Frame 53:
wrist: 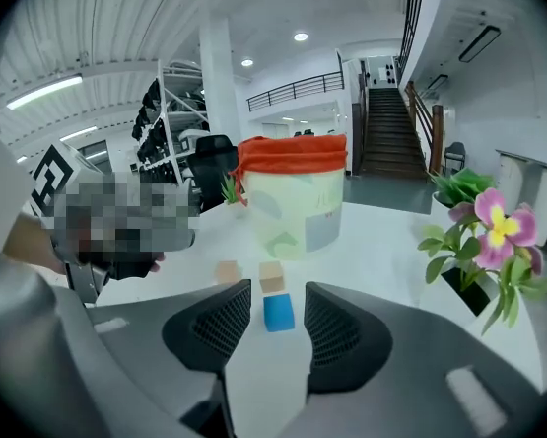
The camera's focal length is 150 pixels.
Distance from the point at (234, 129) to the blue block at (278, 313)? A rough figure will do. 167 centimetres
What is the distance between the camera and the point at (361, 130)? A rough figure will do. 206 centimetres
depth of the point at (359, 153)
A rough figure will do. 220 centimetres
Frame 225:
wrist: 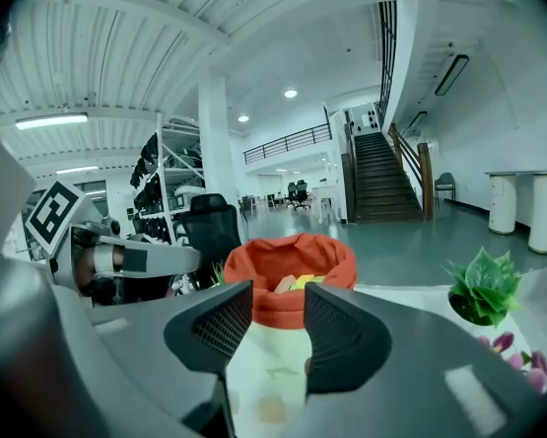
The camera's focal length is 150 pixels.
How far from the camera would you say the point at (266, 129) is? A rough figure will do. 590 centimetres
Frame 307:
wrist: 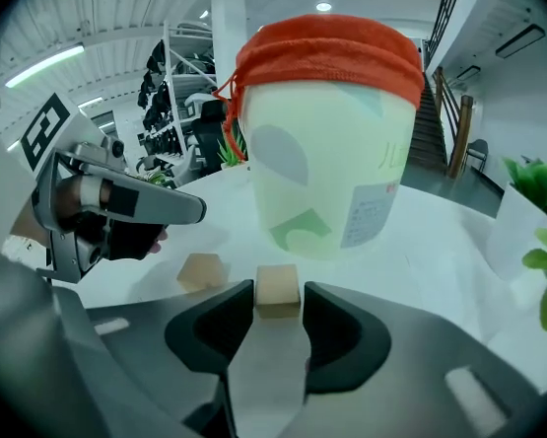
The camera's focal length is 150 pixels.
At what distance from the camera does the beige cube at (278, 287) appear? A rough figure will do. 10 centimetres
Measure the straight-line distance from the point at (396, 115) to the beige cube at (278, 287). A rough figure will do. 14 centimetres
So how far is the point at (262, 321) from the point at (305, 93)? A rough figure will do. 16 centimetres
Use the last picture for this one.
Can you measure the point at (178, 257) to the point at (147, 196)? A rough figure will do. 10 centimetres
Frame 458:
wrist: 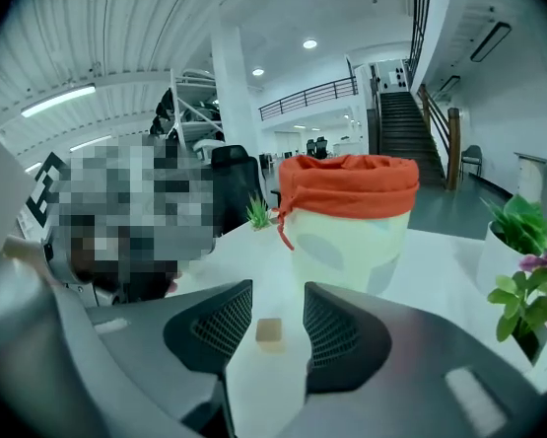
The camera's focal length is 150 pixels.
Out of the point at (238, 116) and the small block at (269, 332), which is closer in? the small block at (269, 332)
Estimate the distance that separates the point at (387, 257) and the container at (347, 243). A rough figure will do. 6 centimetres
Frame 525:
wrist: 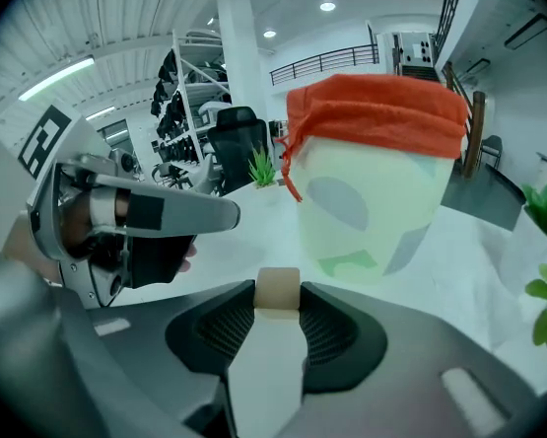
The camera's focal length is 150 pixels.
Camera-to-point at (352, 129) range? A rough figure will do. 7 centimetres
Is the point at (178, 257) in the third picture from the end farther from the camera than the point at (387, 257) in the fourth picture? yep
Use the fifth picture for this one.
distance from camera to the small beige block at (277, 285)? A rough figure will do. 11 centimetres
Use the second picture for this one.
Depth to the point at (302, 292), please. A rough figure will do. 13 centimetres
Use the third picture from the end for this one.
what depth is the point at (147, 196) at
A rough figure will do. 9 centimetres
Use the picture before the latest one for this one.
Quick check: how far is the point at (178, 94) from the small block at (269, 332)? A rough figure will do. 199 centimetres
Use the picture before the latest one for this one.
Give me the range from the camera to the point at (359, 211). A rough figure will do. 12 centimetres
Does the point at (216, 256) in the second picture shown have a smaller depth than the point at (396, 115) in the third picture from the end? nope
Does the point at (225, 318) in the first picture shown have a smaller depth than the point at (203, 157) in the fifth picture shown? yep
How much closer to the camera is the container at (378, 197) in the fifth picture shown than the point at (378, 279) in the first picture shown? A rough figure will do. 9 centimetres
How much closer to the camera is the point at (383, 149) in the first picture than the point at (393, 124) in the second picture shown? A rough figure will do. 41 centimetres
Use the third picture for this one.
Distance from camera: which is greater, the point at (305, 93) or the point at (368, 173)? the point at (368, 173)
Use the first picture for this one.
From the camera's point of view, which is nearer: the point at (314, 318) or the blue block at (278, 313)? the point at (314, 318)
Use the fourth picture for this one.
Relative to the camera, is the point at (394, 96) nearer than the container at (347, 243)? nope
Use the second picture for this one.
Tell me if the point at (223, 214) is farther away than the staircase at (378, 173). nope
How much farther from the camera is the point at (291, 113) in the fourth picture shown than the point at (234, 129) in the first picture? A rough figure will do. 367 centimetres
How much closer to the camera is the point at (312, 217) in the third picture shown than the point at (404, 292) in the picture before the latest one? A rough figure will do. 5 centimetres
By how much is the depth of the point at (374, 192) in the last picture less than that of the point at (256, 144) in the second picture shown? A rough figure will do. 613 centimetres
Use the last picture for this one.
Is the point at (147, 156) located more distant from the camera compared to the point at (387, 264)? yep
